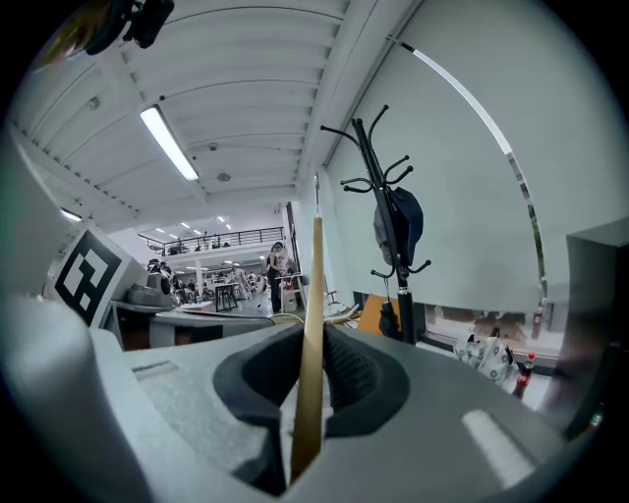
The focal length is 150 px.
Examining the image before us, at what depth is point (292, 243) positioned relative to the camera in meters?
3.72

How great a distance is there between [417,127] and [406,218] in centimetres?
76.1

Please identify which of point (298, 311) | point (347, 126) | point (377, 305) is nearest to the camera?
point (377, 305)

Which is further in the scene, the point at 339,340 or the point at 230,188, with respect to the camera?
the point at 230,188

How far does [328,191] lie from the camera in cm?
203.9

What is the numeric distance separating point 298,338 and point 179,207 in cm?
384.2

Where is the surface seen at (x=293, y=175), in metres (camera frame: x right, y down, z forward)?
(-0.433, -1.468, 2.699)

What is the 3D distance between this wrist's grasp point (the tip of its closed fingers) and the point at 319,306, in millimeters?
15

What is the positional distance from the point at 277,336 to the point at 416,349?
79mm

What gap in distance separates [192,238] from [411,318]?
16.616ft

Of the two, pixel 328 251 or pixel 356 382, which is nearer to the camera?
pixel 356 382

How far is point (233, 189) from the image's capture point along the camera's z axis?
105.11 inches

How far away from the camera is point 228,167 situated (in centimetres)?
205.0

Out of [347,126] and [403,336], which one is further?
[347,126]

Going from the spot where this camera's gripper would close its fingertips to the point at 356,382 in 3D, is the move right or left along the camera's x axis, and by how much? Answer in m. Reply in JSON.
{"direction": "right", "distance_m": 0.029}

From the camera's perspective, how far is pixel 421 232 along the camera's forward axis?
425 millimetres

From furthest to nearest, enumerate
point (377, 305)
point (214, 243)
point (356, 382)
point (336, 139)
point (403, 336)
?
1. point (214, 243)
2. point (336, 139)
3. point (377, 305)
4. point (403, 336)
5. point (356, 382)

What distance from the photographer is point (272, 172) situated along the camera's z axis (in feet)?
8.14

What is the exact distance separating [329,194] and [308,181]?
605 mm

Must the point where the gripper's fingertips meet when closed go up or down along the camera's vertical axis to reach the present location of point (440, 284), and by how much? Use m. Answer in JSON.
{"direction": "down", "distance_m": 0.142}

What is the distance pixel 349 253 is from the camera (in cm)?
176.9

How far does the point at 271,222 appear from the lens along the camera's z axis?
3852 mm

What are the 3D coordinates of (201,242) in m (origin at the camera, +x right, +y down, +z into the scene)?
(-3.283, -0.243, 3.685)

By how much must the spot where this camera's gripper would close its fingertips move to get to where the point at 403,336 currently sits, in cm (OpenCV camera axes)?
(32.8, 26.2, 34.6)

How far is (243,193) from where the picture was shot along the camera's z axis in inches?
109.33

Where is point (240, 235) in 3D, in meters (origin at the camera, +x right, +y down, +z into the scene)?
(-2.004, -0.407, 3.699)

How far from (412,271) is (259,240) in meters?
3.87
